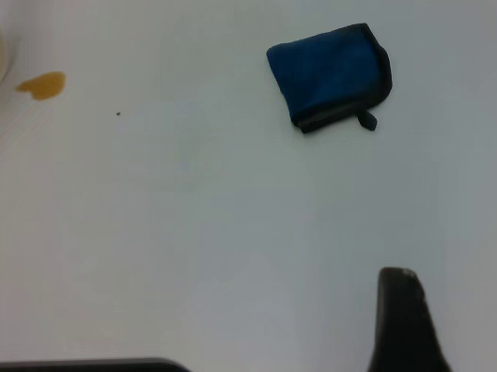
Is it accurate to tell a viewer of this photo that the dark blue rag sits on the left side of the stain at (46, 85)? no
Copying the photo's arrangement of the stain and the dark blue rag onto a shelf, which side would the stain occupy, right or left? left
